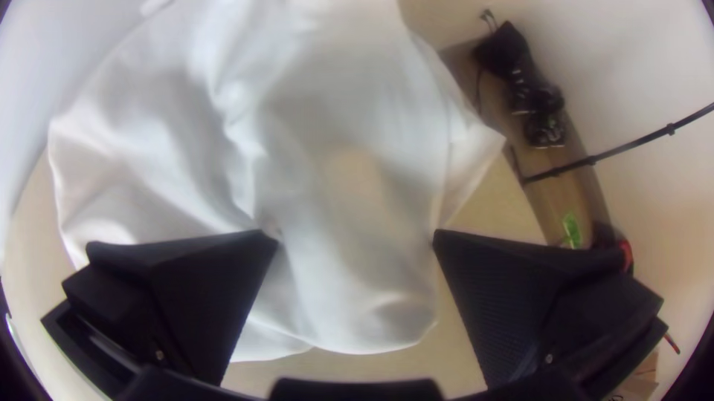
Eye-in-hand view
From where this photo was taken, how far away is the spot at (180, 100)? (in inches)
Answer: 3.8
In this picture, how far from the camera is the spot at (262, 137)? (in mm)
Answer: 96
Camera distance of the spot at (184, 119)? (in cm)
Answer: 9.5
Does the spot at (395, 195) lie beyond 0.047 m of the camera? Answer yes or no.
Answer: Yes
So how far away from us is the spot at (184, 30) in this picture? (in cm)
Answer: 9.2
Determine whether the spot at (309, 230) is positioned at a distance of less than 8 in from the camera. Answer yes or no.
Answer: Yes
